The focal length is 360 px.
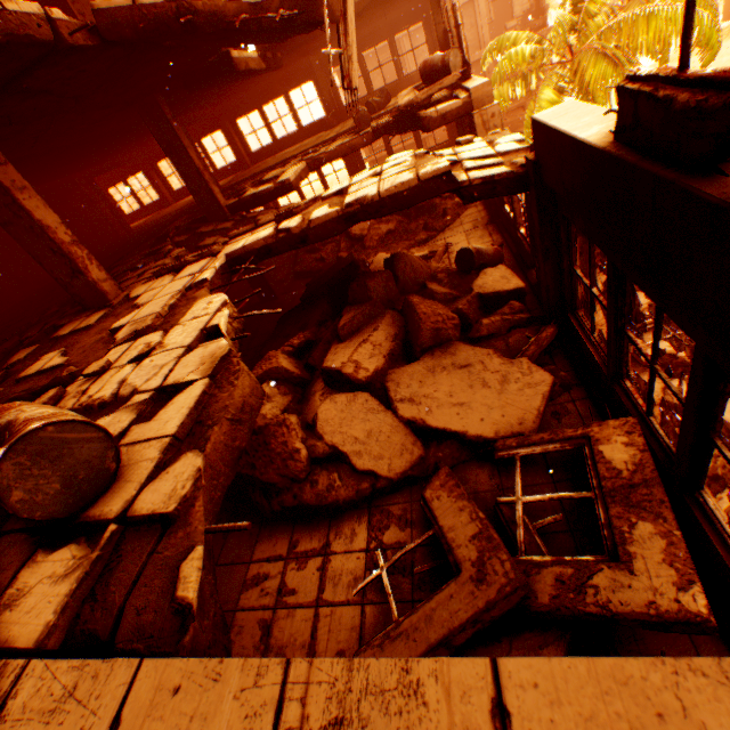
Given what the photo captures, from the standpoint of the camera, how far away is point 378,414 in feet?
16.6

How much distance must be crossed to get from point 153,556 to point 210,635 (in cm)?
49

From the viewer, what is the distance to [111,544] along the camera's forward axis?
1853mm

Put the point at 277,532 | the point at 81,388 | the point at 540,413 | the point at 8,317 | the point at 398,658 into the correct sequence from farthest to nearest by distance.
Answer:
the point at 8,317 > the point at 277,532 > the point at 540,413 > the point at 81,388 > the point at 398,658

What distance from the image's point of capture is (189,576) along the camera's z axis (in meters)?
1.48

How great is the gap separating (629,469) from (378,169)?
5.42 m

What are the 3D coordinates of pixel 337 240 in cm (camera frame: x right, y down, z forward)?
(-93, -416, 1216)

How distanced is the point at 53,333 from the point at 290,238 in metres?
4.65

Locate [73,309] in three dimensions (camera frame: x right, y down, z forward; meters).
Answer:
(-5.85, -1.11, 7.32)

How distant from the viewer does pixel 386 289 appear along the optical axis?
6484 mm

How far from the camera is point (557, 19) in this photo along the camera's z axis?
12078 mm

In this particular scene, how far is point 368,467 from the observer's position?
4.72 metres

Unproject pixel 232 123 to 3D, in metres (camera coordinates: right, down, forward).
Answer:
(-6.30, -11.44, 17.31)

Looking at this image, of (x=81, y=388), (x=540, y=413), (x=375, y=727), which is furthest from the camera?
(x=540, y=413)

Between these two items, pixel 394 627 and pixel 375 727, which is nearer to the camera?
pixel 375 727

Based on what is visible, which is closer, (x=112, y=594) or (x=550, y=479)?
(x=112, y=594)

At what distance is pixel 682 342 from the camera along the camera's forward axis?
10.2 m

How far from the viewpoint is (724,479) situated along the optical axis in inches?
330

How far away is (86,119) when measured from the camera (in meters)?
7.75

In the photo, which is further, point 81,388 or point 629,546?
point 81,388

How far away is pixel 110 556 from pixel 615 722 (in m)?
2.10

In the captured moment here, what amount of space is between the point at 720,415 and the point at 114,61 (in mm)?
8166

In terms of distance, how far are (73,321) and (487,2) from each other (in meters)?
31.2
